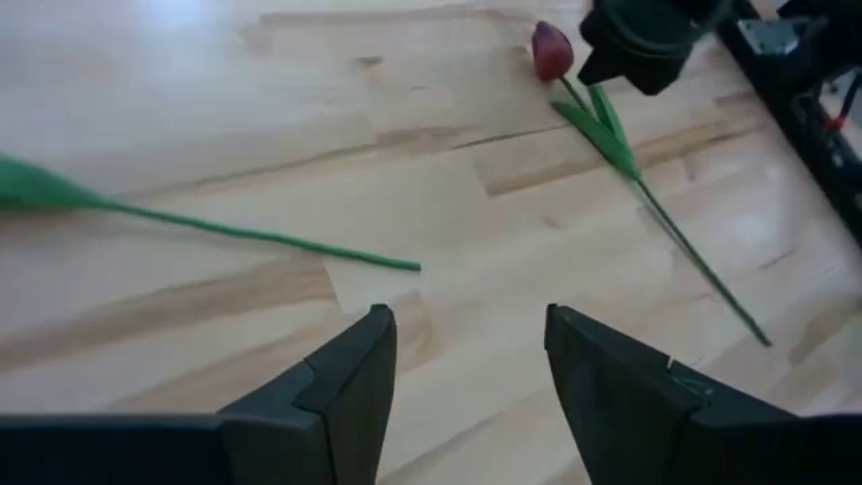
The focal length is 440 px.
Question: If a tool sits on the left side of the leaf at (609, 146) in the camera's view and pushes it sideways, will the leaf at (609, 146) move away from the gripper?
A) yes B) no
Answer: A

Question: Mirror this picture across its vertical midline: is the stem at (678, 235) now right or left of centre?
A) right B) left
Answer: B

